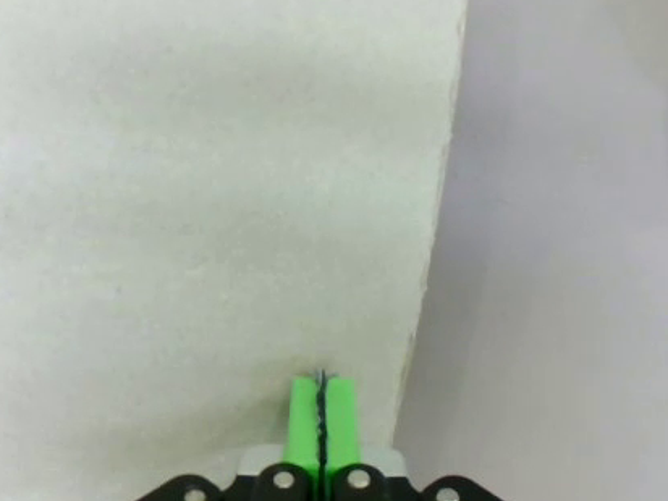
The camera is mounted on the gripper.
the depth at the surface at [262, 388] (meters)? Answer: 0.130 meters or so.
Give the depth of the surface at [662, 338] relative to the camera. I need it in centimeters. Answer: It's roughly 23.9 centimeters from the lens.
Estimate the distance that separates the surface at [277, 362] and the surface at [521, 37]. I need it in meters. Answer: Around 0.161 meters, point to point.
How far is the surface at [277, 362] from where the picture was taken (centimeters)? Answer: 13.0 centimeters, roughly.
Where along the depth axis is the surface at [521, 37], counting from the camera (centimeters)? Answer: Somewhere near 20.9 centimeters.
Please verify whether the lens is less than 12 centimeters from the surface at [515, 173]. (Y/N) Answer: N
